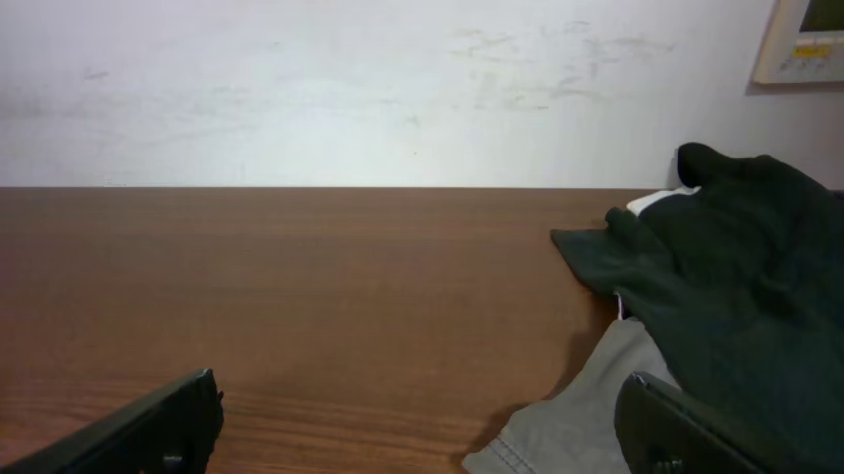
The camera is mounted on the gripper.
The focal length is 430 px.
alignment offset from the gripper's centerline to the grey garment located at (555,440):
3.2 inches to the right and 5.8 inches down.
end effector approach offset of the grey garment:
4.3 inches.
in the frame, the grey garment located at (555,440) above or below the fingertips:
Below.
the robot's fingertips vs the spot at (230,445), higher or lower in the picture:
Higher.
